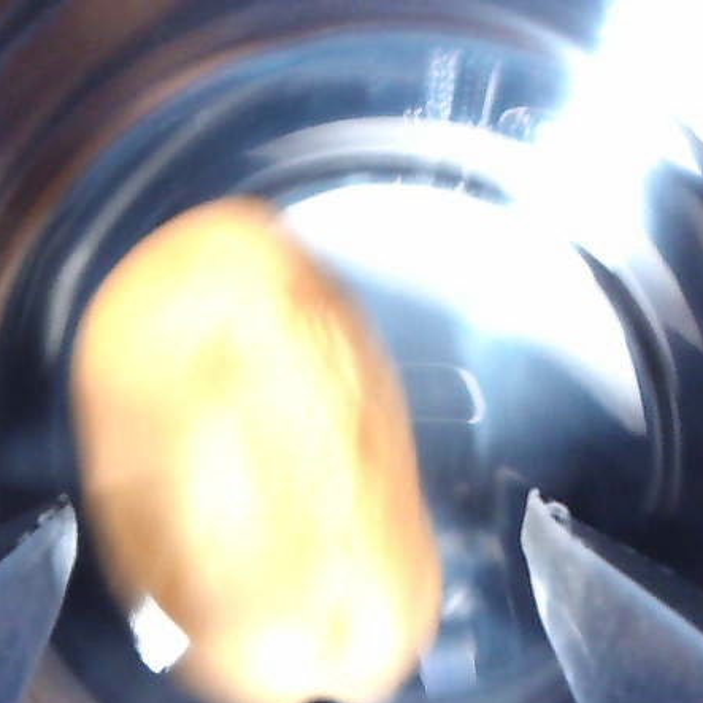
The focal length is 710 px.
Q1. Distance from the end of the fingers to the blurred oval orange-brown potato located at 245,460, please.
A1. 0.022 meters.

